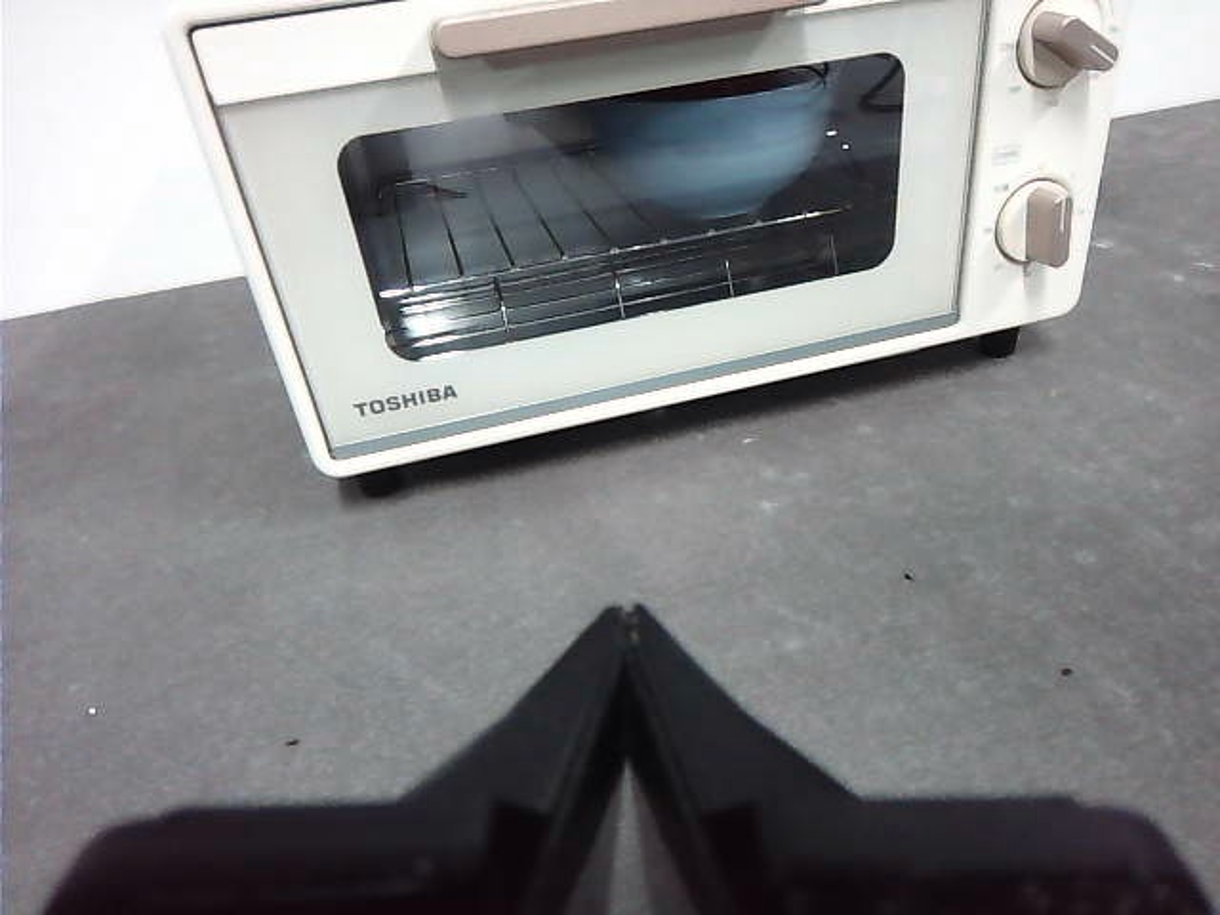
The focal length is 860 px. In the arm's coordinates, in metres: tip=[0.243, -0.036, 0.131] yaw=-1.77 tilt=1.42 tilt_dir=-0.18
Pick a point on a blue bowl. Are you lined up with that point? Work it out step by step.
Blue bowl: pixel (710, 145)
Going straight down, the gripper lands: below the image
Gap right in the image ≈ 0.035 m
Gap up in the image ≈ 0.268 m
Image right, in the arm's axes = (cos(yaw), sin(yaw)) = (cos(-1.77), sin(-1.77)) = (-0.198, -0.980)
Image up, in the arm's axes = (-sin(yaw), cos(yaw)) = (0.980, -0.198)
Move = gap right × image right + gap up × image up = 0.035 × (-0.198, -0.980) + 0.268 × (0.980, -0.198) = (0.256, -0.087) m
New position = tip + move = (0.243, -0.036) + (0.256, -0.087) = (0.499, -0.123) m
Distance to move = √(0.256² + (-0.087)²) = 0.270 m
Lined up (within 0.02 m)? 0.270 ≥ 0.02, so no
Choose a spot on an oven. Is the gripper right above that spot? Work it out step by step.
Oven: pixel (631, 208)
Going straight down, the gripper lands: below the image
Gap right in the image ≈ 0.001 m
Gap up in the image ≈ 0.261 m
Image right, in the arm's axes = (cos(yaw), sin(yaw)) = (cos(-1.77), sin(-1.77)) = (-0.198, -0.980)
Image up, in the arm's axes = (-sin(yaw), cos(yaw)) = (0.980, -0.198)
Move = gap right × image right + gap up × image up = 0.001 × (-0.198, -0.980) + 0.261 × (0.980, -0.198) = (0.256, -0.053) m
New position = tip + move = (0.243, -0.036) + (0.256, -0.053) = (0.499, -0.089) m
Distance to move = √(0.256² + (-0.053)²) = 0.261 m
Lined up (within 0.02 m)? 0.261 ≥ 0.02, so no
